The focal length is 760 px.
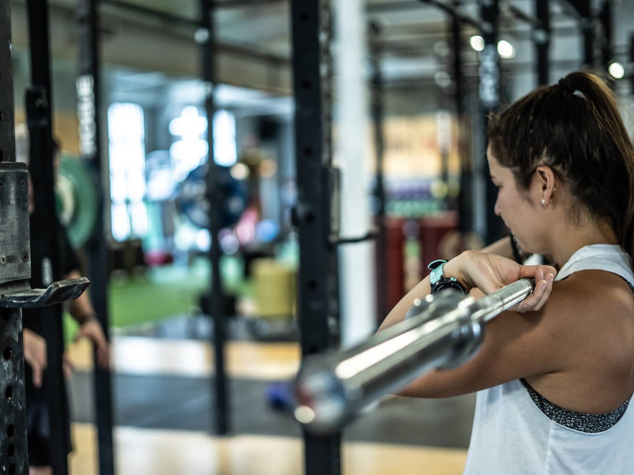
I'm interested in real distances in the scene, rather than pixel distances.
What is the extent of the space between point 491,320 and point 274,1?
143 inches

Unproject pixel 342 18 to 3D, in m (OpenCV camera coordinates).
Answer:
(0.17, -1.48, 5.09)

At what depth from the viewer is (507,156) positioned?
121cm

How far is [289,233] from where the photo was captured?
657 inches

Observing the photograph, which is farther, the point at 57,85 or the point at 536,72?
the point at 57,85

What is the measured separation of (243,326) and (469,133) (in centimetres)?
412

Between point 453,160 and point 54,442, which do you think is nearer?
point 54,442

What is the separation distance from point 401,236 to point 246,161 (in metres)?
3.28

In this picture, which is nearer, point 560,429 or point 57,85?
point 560,429

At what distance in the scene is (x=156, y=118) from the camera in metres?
16.1

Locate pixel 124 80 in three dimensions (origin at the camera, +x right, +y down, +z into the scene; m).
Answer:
(-3.46, -2.82, 13.58)

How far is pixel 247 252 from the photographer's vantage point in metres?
10.3

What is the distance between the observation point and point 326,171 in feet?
6.12

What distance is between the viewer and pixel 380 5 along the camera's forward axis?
5.52m

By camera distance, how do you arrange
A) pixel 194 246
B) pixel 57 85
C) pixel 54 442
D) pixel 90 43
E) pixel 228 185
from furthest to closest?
pixel 194 246
pixel 57 85
pixel 228 185
pixel 90 43
pixel 54 442

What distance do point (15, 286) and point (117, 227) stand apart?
13197mm

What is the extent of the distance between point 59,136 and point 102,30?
228 inches

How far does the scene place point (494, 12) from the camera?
2.89 metres

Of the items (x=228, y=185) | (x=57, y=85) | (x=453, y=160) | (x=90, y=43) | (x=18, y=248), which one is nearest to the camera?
(x=18, y=248)

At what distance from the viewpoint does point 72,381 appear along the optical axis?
6193 mm

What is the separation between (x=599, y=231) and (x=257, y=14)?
7.62 m

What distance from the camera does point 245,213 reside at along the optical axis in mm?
14598

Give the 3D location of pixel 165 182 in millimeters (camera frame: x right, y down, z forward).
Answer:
(-2908, -1063, 14487)
